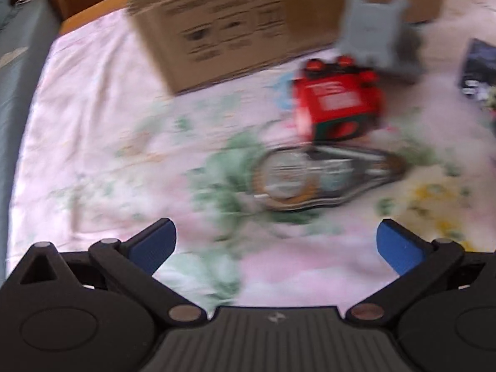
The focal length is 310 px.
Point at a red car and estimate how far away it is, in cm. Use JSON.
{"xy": [338, 98], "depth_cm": 16.8}
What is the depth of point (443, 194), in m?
0.157
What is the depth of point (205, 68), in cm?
21.2
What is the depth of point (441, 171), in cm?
16.5
